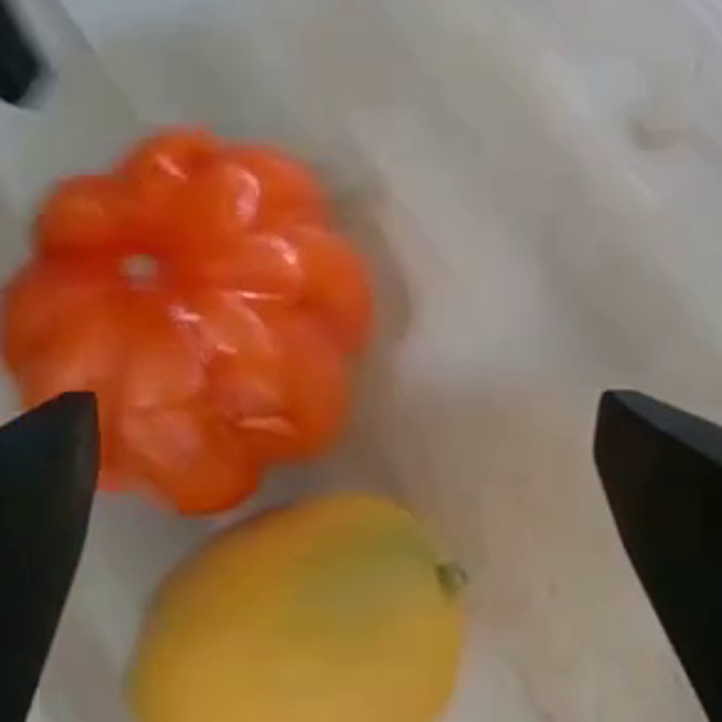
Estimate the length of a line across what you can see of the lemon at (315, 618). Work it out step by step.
Actual size ≈ 6.3 cm
Edge pixels: (149, 618), (462, 618)
Size in the image = 462 - 149 = 313 px
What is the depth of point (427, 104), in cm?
19.9
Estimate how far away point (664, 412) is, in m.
0.097
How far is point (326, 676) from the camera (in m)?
0.145
